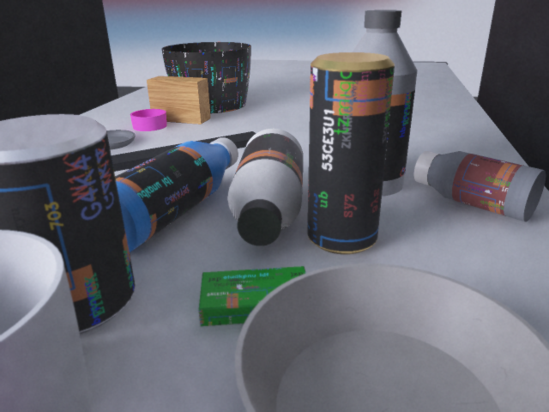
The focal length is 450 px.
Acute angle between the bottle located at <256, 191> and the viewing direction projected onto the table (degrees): 4
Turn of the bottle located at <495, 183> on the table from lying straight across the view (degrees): 45
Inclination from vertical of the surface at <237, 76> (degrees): 8
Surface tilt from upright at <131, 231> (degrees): 1
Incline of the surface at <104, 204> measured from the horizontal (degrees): 90
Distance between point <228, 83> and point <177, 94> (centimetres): 8.6
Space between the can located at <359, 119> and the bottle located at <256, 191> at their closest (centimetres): 0.5
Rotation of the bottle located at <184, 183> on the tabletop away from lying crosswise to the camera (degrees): 65
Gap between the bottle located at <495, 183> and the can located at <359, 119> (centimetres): 8.3
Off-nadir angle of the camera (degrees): 64
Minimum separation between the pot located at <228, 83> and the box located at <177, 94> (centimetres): 1.3
